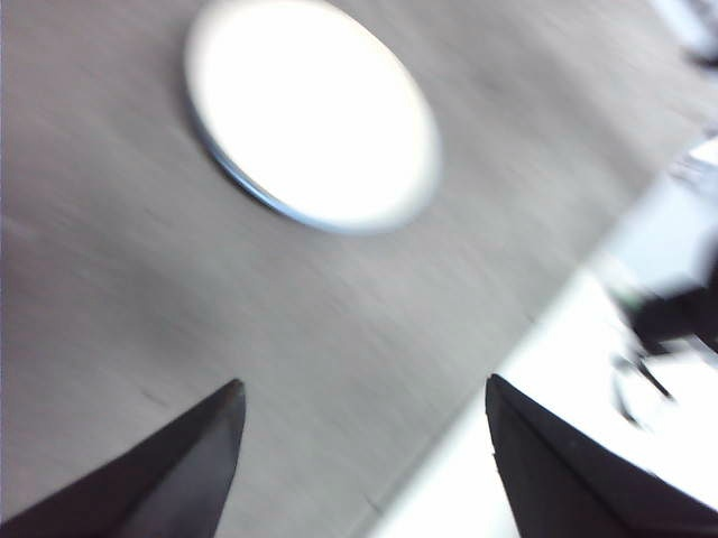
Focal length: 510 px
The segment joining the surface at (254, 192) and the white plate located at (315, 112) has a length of 10.9 centimetres.
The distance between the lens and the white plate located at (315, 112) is 43.4 centimetres.
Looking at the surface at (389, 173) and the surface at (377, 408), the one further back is the surface at (389, 173).
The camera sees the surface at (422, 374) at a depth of 39.7 centimetres.
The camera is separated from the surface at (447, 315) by 42.7 centimetres.
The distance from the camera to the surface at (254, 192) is 36.8 centimetres.
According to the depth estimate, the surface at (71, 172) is 33.0 centimetres from the camera.
